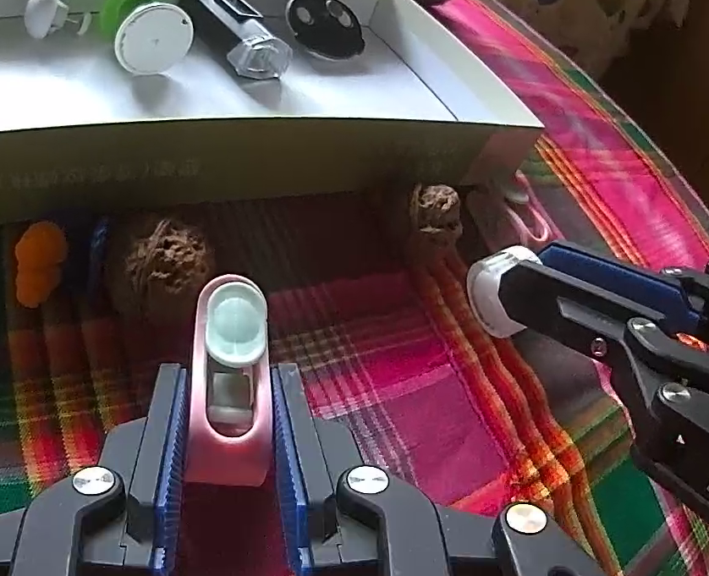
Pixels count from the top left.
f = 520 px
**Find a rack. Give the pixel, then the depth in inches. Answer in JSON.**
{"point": null, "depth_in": null}

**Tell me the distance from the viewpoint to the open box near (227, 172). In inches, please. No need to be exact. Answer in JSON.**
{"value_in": 6}

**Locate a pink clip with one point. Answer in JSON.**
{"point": [228, 375]}

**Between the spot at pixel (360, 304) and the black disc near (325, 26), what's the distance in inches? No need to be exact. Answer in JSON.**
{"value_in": 6}

